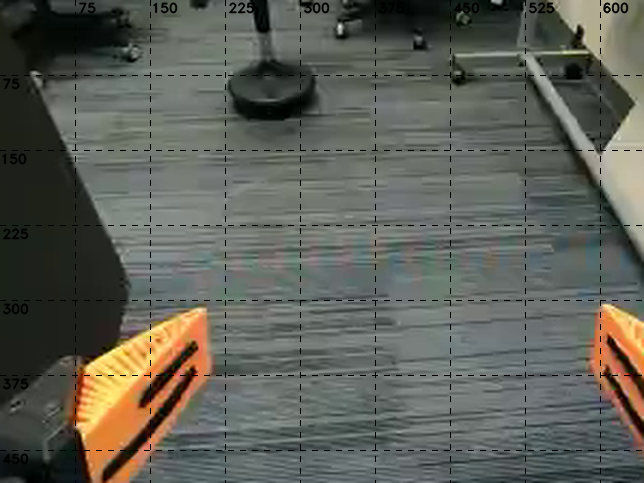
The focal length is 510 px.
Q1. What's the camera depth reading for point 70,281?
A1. Around 1.01 m.

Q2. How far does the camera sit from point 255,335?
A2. Around 1.22 m.

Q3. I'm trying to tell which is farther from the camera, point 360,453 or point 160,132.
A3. Point 160,132.

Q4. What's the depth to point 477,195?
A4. Around 1.49 m.

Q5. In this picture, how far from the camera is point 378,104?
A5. Around 1.89 m.

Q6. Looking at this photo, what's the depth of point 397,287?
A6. Around 1.28 m.

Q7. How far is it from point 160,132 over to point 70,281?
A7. Around 0.95 m.

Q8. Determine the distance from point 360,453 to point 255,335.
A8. Around 0.37 m.

